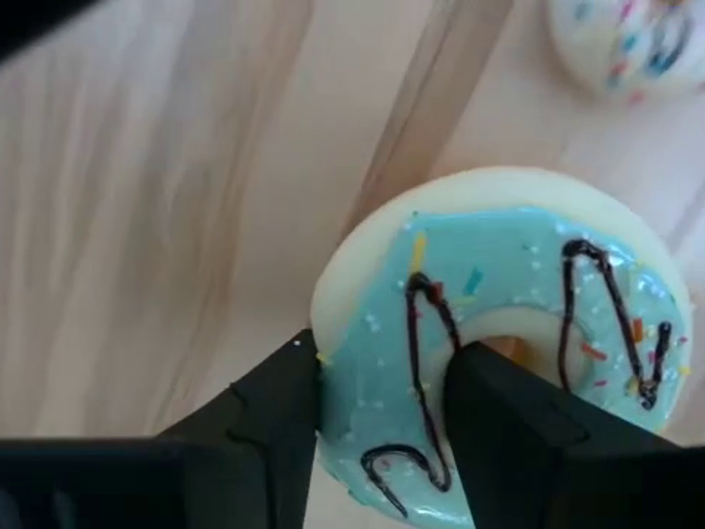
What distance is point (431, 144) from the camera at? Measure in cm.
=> The depth is 11.1 centimeters.
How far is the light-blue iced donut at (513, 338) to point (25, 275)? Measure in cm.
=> They're about 11.1 centimeters apart.
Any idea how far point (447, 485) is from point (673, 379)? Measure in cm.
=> Somewhere around 5.0 centimeters.
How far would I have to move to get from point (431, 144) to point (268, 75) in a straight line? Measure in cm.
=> approx 4.0 centimeters
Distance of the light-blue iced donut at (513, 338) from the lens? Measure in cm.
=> It's 9.2 centimeters away.
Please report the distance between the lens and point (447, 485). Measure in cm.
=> 9.5 centimeters, roughly.
